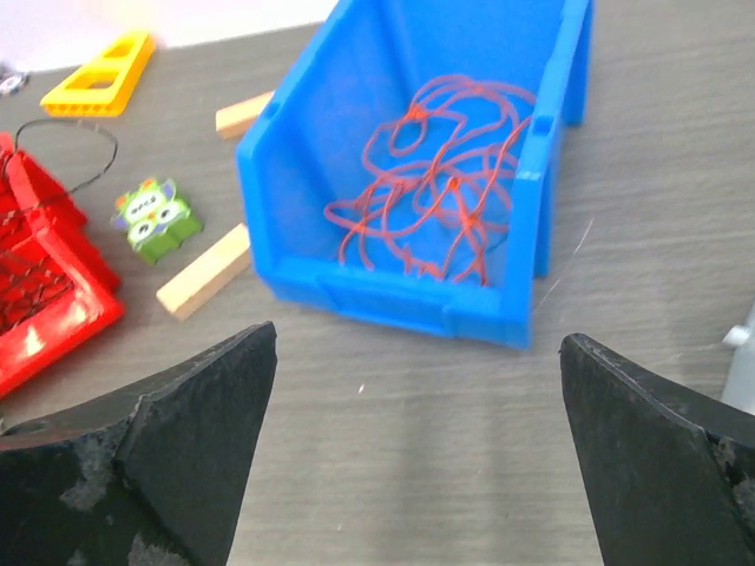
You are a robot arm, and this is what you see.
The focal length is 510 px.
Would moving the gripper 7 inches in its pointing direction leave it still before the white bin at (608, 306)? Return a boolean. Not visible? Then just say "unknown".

unknown

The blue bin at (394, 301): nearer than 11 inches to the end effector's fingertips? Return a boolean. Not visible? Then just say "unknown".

true

